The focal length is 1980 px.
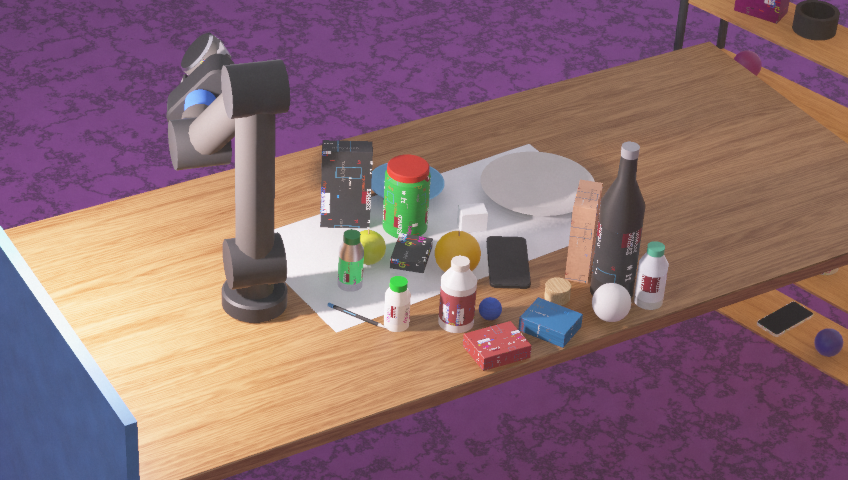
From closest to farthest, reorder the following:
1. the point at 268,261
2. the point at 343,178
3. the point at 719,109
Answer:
1. the point at 268,261
2. the point at 343,178
3. the point at 719,109

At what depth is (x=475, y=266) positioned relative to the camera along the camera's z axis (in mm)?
3453

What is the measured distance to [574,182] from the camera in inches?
146.53

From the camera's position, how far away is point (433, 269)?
11.435 feet

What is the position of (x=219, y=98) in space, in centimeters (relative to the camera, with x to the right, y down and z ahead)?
(-32.9, -22.8, 318.2)

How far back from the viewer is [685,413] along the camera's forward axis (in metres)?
4.44

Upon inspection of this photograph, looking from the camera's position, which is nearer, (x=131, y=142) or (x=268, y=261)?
(x=268, y=261)

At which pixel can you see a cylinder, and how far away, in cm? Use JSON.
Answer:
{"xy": [557, 291], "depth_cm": 340.5}

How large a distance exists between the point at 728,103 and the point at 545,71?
1680mm

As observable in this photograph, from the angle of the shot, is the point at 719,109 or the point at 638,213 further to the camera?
the point at 719,109

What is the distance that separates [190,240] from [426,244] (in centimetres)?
42.0

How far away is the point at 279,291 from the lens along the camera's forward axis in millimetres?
3352

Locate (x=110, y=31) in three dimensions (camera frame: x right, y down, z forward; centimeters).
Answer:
(-90.5, -60.2, 570.7)

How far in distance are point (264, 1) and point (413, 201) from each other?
2.53 metres

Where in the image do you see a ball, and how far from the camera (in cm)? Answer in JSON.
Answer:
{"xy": [611, 302], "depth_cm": 334.5}

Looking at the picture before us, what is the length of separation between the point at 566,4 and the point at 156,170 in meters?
1.51

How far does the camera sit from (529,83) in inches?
220.10

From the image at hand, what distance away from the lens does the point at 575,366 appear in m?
4.56

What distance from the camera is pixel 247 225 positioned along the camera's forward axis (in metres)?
3.24
